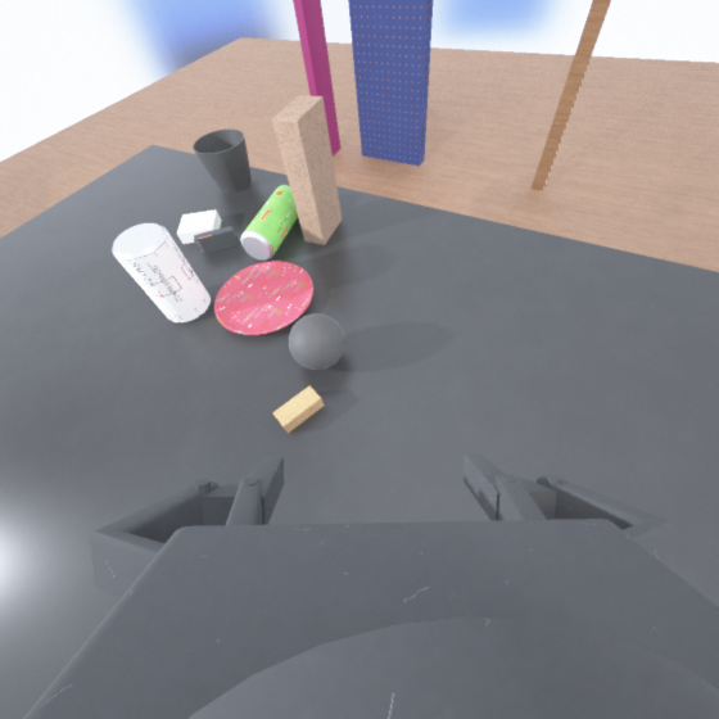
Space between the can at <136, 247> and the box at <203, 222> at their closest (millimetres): 126 mm
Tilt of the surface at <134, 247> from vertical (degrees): 89 degrees
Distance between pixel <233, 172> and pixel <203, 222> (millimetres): 128 mm
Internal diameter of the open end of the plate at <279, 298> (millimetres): 138 mm
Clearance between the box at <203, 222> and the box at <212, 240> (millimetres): 21 mm
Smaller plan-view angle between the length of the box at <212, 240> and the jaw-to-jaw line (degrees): 13 degrees
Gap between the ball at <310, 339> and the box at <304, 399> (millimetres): 20 mm
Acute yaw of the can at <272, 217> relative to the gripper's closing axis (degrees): 72 degrees
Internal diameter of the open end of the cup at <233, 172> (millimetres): 91 mm
